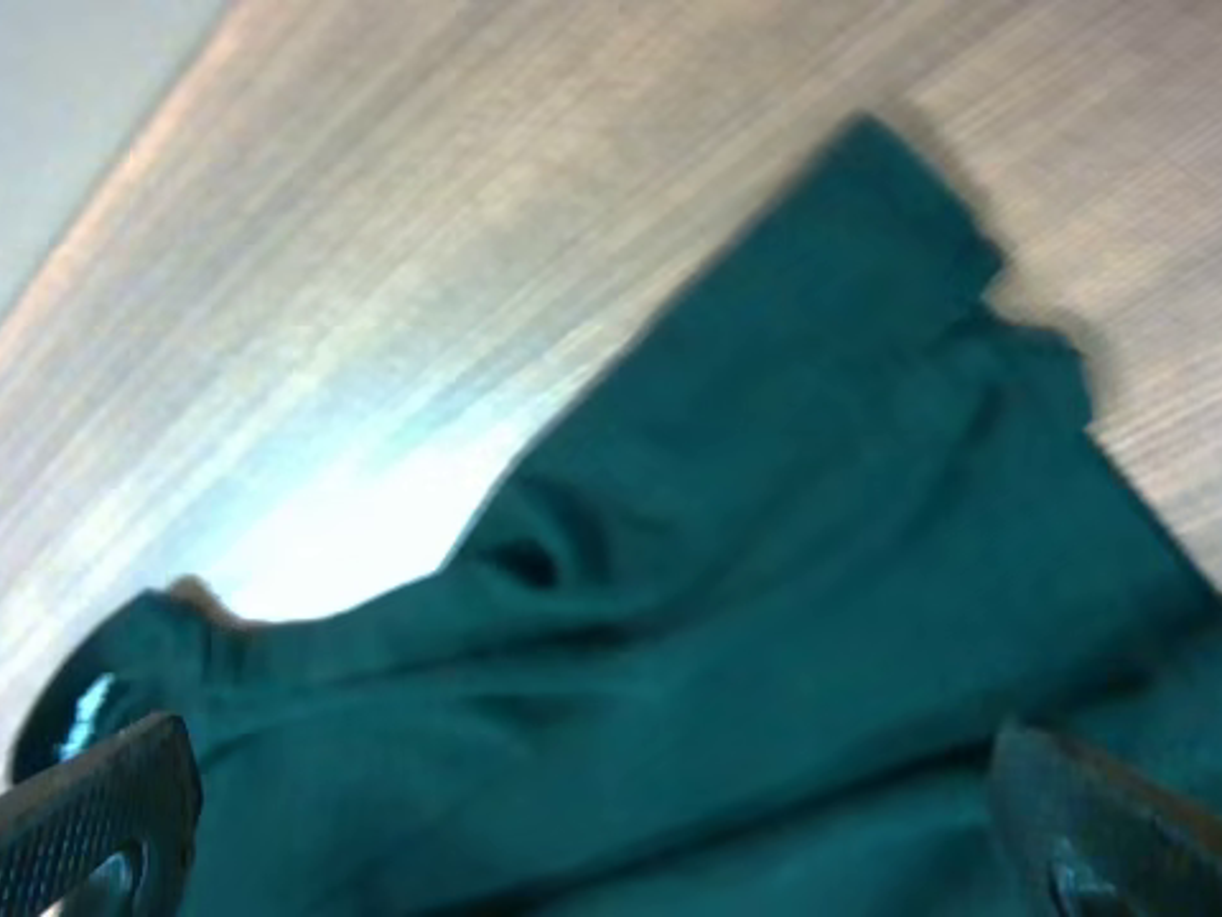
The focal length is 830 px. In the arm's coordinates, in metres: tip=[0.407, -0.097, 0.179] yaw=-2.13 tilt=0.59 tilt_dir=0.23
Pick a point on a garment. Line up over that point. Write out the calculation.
Garment: at (818, 561)
Going straight down, the gripper lands at: (867, 553)
Error right in the image ≈ -0.015 m
Error up in the image ≈ -0.004 m
Image right, in the arm's axes = (cos(yaw), sin(yaw)) = (cos(-2.13), sin(-2.13)) = (-0.531, -0.848)
Image up, in the arm's axes = (-sin(yaw), cos(yaw)) = (0.848, -0.531)
Move = error right × image right + error up × image up = -0.015 × (-0.531, -0.848) + (-0.004) × (0.848, -0.531) = (0.005, 0.015) m
Goal = tip + move = (0.407, -0.097) + (0.005, 0.015) = (0.412, -0.082) m
Length of the move = √(0.005² + 0.015²) = 0.016 m
Already lined up (within 0.02 m)? 0.016 < 0.02, so yes
